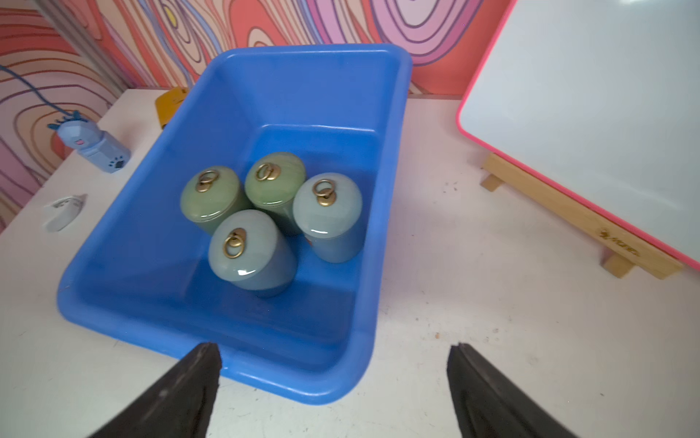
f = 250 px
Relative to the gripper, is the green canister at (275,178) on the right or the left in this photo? left
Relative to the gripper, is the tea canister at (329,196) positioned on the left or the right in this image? left
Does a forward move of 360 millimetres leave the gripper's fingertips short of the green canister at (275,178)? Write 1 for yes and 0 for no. 0
